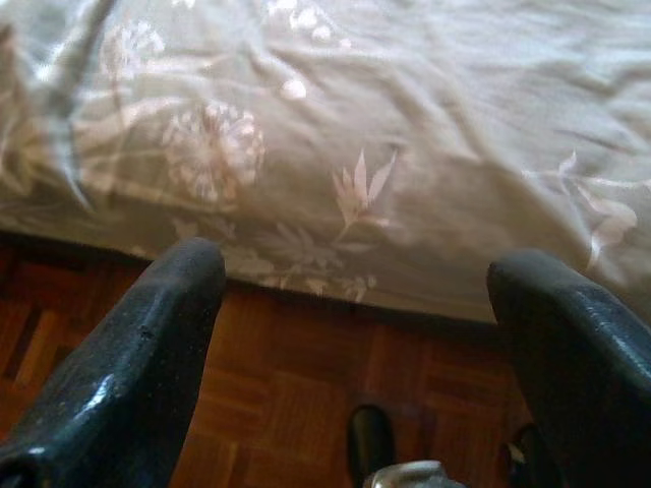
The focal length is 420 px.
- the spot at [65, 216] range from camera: 369 mm
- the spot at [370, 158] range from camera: 304 mm
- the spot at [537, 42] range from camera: 317 mm
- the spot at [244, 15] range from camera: 338 mm
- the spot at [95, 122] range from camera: 324 mm
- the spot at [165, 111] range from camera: 320 mm
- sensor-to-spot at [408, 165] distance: 301 mm
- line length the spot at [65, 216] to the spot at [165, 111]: 144 mm
